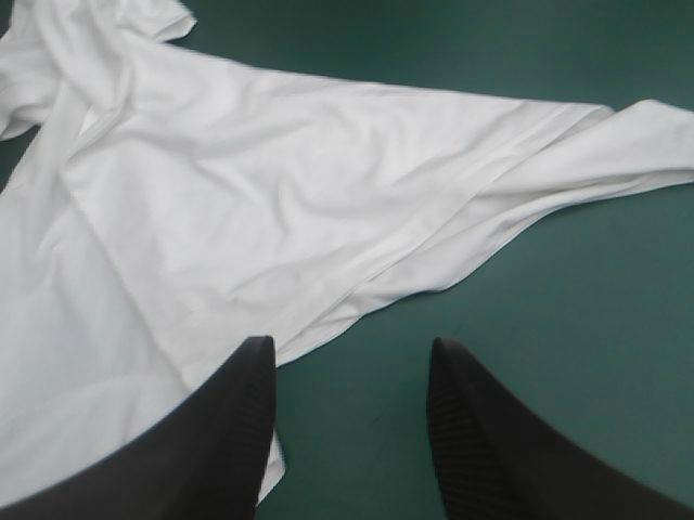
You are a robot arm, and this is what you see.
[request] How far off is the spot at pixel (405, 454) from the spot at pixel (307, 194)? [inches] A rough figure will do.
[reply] Roughly 8 in
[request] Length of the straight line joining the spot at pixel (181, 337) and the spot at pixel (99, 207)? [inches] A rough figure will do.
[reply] Roughly 5 in
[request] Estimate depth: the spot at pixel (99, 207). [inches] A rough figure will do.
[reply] Roughly 17 in
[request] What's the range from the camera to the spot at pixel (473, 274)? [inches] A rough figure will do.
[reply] Roughly 15 in
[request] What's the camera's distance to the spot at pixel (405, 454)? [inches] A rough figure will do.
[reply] Roughly 14 in
